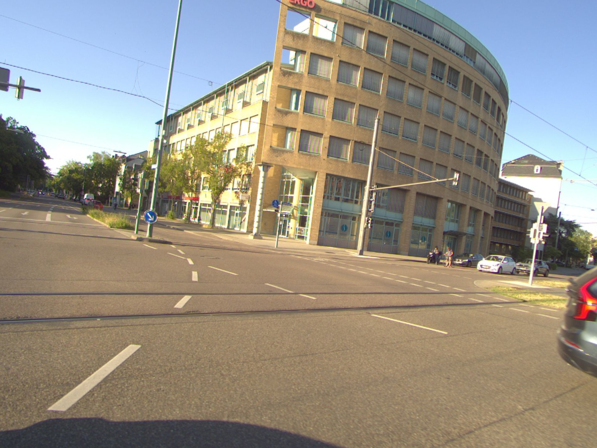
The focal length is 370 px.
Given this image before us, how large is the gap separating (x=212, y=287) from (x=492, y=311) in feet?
24.4

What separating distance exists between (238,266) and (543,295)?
13642 mm

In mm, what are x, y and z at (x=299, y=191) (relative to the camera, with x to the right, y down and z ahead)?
(94, -3584, 42558)

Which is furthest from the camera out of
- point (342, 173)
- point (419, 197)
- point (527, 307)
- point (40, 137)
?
point (40, 137)

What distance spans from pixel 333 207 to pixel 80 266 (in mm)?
29354

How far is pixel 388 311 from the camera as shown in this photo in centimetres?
820

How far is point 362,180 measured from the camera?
36765 mm

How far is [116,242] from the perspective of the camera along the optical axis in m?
16.1

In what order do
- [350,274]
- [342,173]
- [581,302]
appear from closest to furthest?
[581,302] → [350,274] → [342,173]

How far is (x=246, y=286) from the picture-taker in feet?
29.1

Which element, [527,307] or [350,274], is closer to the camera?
[527,307]

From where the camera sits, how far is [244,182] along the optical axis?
151ft

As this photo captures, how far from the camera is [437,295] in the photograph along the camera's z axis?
11.8m

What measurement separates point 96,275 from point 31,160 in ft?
254

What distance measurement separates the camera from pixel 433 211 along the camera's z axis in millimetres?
42395

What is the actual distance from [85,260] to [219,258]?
5.18 metres

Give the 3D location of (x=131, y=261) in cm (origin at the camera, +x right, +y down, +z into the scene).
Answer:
(-486, 104, 1077)

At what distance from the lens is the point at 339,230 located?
121ft

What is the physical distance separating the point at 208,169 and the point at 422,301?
120 ft

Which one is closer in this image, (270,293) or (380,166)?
(270,293)

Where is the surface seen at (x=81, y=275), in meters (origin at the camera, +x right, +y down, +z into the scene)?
(-4.48, 1.03, 7.65)

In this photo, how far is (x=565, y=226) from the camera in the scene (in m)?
78.0

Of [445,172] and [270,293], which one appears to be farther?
[445,172]
